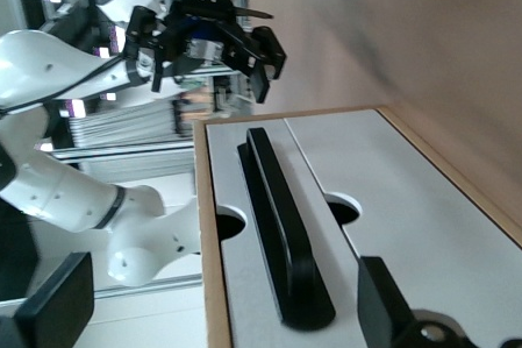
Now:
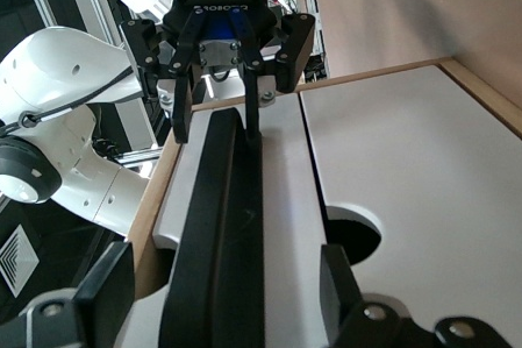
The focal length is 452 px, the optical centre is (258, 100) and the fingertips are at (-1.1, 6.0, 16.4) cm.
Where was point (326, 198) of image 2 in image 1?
[323, 189]
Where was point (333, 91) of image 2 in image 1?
[308, 120]
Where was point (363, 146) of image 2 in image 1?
[339, 160]
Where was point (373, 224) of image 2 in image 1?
[355, 206]
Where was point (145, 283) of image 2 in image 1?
[215, 234]
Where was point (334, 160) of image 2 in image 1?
[323, 167]
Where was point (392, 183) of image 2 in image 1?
[363, 184]
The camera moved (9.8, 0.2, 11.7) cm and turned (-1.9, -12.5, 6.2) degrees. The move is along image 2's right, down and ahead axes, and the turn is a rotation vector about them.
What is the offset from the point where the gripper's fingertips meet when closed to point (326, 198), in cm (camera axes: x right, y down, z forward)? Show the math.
Same point in image 1: (323, 189)
Lens distortion: small
Without the rotation = (323, 189) rotated by (1.9, 12.5, -6.2) degrees = (437, 165)
Shift in x = 437 - 326 = 111 px
Pixels from centre = 437 - 258 = 179 px
Depth = (focal length × move right - pixels from centre × move ahead) / shift = (452 × 9.8 - 179 × 11.7) / 111 = (4429.6 - 2094.3) / 111 = 2335.3 / 111 = 21.0 cm
Right of the camera = (x - centre x) × depth / focal length = (326 - 258) × 21.0 / 452 = 3.2 cm
Down from the camera = (y - centre y) × depth / focal length = (198 - 100) × 21.0 / 452 = 4.6 cm
From the fingertips = (right, down, depth) - fingertips = (3.2, 4.6, 21.0) - (-1.1, 6.0, 16.4) = (4.3, -1.4, 4.6) cm
Would closing now pinch that exact spot? no
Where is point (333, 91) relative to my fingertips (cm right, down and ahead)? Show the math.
Same point in image 1: (308, 120)
Lens distortion: small
Without the rotation = (308, 120) rotated by (1.9, 12.5, -6.2) degrees = (413, 94)
Shift in x = 413 - 333 = 80 px
Pixels from centre = 413 - 258 = 155 px
Depth = (focal length × move right - pixels from centre × move ahead) / shift = (452 × 9.8 - 155 × 11.7) / 80 = (4429.6 - 1813.5) / 80 = 2616.1 / 80 = 32.7 cm
Right of the camera = (x - centre x) × depth / focal length = (333 - 258) × 32.7 / 452 = 5.4 cm
Down from the camera = (y - centre y) × depth / focal length = (91 - 100) × 32.7 / 452 = -0.7 cm
From the fingertips = (right, down, depth) - fingertips = (5.4, -0.7, 32.7) - (-1.1, 6.0, 16.4) = (6.5, -6.7, 16.3) cm
Would closing now pinch that exact spot? no
